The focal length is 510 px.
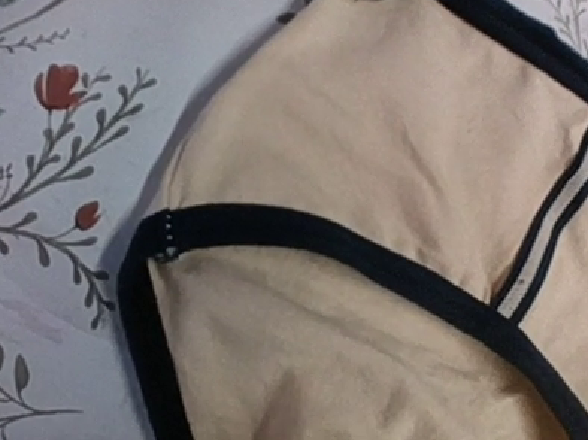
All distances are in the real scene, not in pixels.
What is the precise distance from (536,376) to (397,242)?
4.5 cm

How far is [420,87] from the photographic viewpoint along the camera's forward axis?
4.43 inches

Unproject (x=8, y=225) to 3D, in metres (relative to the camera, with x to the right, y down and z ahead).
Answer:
(-0.060, 0.001, 0.096)

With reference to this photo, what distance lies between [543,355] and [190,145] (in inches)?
3.65

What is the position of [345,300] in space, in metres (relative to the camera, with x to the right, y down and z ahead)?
(0.011, 0.016, 0.103)

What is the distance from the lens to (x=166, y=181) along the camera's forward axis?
0.101m

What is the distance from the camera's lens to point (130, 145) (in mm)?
103

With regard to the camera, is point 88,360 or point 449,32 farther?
point 449,32

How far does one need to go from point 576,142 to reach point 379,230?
0.197ft

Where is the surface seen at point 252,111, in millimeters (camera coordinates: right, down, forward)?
(-9, -23, 105)

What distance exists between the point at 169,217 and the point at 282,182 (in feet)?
0.079

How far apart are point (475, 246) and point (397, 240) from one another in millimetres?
19

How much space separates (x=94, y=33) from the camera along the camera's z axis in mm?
105

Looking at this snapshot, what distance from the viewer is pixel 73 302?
0.096 m

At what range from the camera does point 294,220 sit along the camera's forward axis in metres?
0.103

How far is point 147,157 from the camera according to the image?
0.103 metres

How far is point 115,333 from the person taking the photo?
97 mm

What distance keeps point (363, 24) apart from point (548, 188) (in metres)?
0.059

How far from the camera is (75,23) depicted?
105mm

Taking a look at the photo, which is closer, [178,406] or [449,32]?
[178,406]
